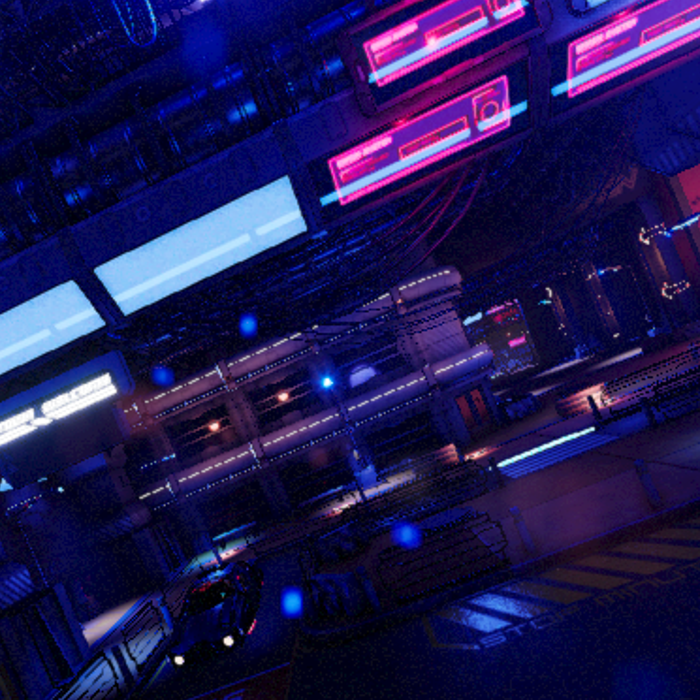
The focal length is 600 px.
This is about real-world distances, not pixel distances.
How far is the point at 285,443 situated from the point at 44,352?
19338mm

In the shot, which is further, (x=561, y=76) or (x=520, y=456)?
(x=520, y=456)

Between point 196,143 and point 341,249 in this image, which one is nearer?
point 196,143

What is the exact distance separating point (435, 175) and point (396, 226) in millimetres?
1286

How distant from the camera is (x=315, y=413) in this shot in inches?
1296

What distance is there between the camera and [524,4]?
507 inches

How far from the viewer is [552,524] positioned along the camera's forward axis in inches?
582

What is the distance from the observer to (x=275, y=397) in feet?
109

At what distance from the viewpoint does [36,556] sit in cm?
2401

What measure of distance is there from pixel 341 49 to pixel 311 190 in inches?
99.3

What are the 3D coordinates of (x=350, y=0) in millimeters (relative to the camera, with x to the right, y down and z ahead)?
(-159, -7179, 14164)

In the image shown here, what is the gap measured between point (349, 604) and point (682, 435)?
11224 mm

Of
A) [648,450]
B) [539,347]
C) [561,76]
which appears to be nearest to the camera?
[561,76]

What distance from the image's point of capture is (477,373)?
33.7 meters

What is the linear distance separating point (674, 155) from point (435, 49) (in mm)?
12667

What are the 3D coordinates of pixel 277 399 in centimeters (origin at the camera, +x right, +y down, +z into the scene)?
(-421, 294, 3320)

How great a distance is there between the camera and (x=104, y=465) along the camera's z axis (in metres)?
28.1

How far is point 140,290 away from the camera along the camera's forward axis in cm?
1331

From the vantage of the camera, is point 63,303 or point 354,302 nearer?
point 63,303

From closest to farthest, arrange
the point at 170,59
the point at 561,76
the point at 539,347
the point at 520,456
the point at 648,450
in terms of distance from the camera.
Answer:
the point at 170,59 → the point at 561,76 → the point at 648,450 → the point at 520,456 → the point at 539,347

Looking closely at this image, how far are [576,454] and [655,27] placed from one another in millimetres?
13033

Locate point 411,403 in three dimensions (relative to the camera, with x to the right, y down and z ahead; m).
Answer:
(2.99, 3.06, 32.42)

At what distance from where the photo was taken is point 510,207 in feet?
121
